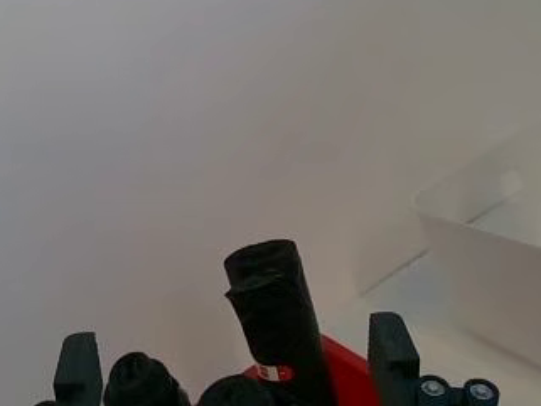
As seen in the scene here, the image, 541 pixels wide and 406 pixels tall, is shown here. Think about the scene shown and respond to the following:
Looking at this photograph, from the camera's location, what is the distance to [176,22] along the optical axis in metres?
0.491

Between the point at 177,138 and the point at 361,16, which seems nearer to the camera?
the point at 177,138

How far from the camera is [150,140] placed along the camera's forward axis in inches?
19.66

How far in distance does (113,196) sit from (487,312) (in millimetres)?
288

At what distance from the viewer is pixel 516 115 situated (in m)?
0.719

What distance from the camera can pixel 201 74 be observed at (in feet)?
1.676

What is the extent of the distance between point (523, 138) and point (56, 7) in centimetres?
40.5

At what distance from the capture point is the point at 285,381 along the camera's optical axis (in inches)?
16.67

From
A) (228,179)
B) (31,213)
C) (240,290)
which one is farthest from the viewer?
(228,179)

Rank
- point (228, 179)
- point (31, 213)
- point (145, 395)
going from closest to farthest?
point (145, 395) < point (31, 213) < point (228, 179)

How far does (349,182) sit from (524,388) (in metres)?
0.216

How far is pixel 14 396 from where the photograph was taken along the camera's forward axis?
480 millimetres

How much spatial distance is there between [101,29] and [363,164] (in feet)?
0.895

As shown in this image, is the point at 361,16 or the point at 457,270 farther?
the point at 361,16

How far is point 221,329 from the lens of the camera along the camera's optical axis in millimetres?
569

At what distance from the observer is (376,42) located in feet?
1.968

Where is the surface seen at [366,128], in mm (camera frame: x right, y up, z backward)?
(87, 68, -612)

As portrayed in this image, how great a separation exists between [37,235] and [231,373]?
214 millimetres

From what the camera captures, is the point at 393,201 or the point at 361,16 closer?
the point at 361,16

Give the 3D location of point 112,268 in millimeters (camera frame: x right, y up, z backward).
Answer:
(-120, -49, -503)

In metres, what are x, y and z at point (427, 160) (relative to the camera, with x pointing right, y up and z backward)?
(0.151, 0.042, -0.661)

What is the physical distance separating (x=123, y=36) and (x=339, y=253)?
0.925 ft

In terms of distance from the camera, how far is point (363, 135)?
0.611 metres
